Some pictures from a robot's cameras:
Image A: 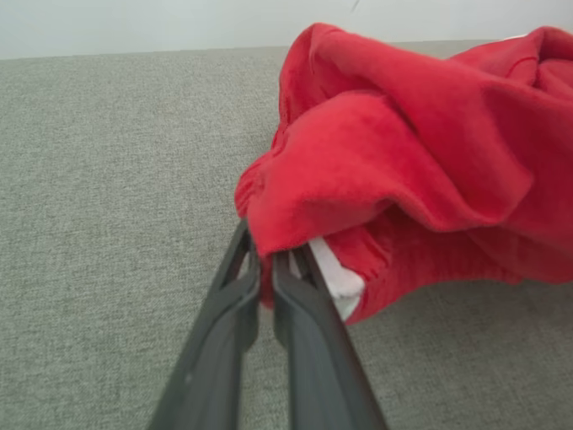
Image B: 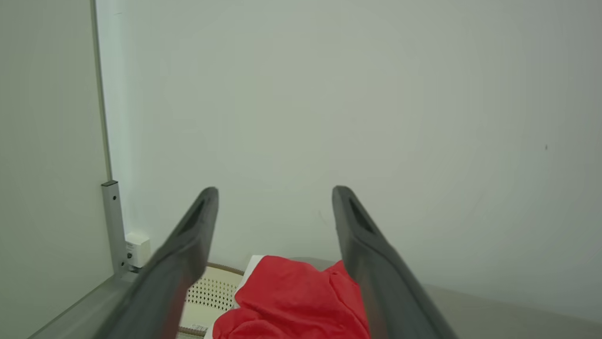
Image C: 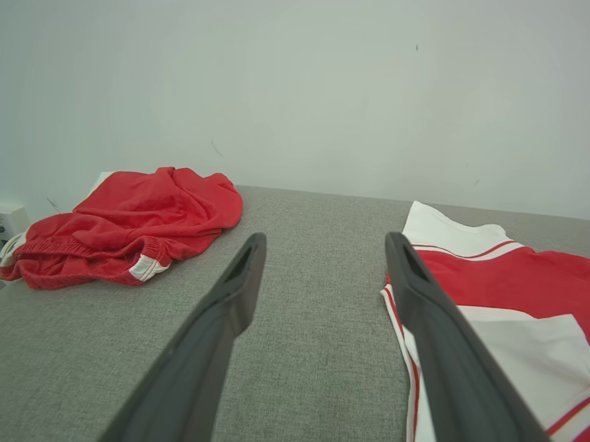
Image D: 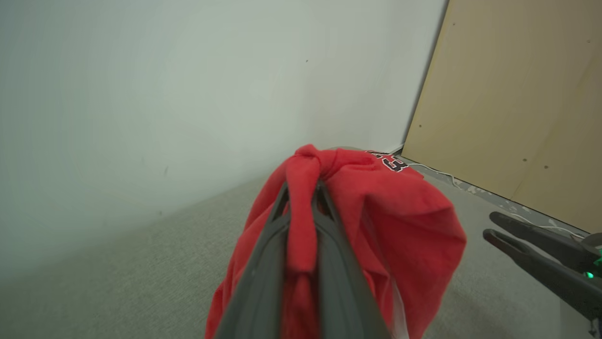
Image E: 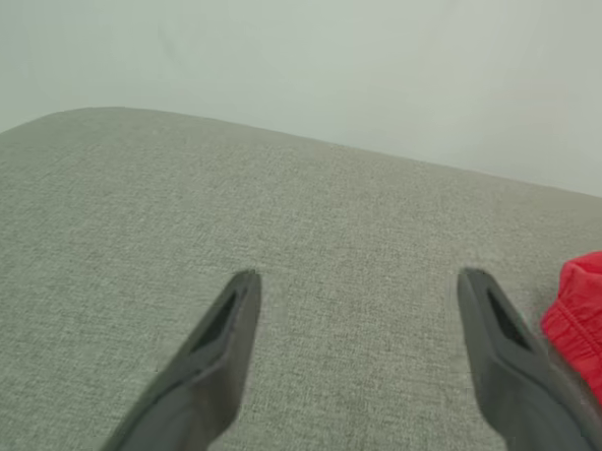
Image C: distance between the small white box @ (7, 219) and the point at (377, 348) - 95.1 centimeters.
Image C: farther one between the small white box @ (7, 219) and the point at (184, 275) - The small white box @ (7, 219).
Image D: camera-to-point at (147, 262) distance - 26.3 centimeters.
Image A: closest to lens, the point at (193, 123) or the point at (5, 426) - The point at (5, 426).
